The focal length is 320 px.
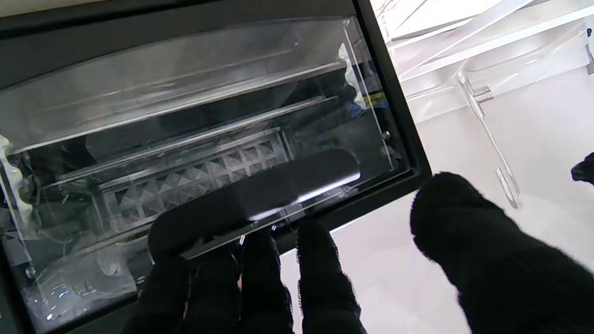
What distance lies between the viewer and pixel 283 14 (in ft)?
0.705

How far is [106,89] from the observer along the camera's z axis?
0.179 metres

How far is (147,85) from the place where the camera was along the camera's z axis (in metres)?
0.187

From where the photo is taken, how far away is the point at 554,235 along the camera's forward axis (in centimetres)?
67.0

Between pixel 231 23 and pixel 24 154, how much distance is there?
0.140 m

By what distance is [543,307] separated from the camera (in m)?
0.055

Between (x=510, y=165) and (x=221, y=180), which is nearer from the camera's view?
(x=221, y=180)

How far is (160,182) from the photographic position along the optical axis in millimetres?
191

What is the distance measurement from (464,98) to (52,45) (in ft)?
2.238

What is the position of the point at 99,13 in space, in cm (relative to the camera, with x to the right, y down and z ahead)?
(-11.1, -8.6, 17.4)

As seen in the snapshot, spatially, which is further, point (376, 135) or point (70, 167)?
point (376, 135)

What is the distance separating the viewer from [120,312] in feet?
0.543

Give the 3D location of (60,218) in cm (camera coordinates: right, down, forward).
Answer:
(-13.0, 2.8, 16.9)

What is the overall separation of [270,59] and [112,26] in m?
0.095

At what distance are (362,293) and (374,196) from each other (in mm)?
392

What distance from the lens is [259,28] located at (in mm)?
210

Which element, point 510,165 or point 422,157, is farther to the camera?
point 510,165
